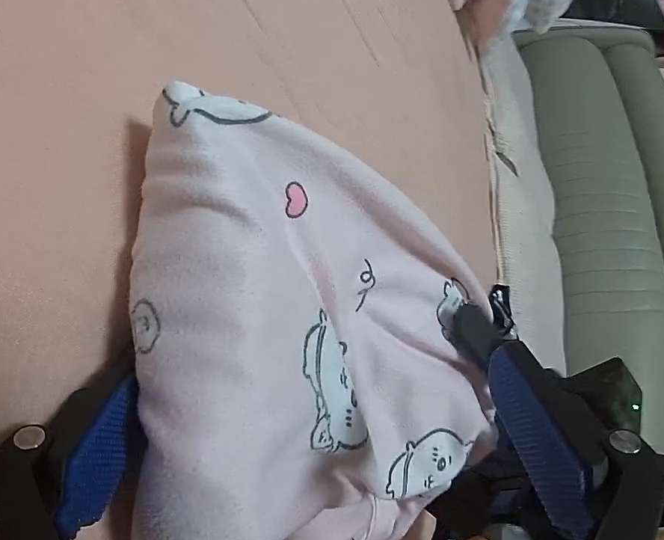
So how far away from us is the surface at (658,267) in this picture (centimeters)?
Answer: I'd say 99.3 cm.
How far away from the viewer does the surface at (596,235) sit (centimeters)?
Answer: Somewhere near 105.9 cm.
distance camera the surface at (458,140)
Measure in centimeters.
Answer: About 57.0 cm from the camera.
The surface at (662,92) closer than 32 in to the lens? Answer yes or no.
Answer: No.
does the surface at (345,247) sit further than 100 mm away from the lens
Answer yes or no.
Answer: Yes.
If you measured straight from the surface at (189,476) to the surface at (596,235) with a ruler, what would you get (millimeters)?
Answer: The distance is about 1204 mm.
